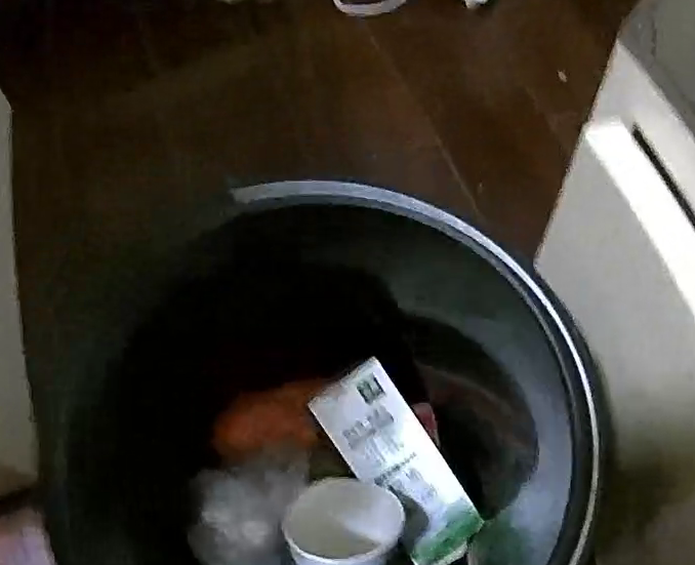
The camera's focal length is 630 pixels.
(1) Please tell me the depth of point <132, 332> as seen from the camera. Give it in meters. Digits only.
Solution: 0.297
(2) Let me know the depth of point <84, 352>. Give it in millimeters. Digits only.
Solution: 271
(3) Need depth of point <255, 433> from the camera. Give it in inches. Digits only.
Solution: 15.1
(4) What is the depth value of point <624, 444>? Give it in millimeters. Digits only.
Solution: 279
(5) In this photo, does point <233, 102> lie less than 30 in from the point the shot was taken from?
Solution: Yes
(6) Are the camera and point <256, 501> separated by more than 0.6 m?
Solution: No
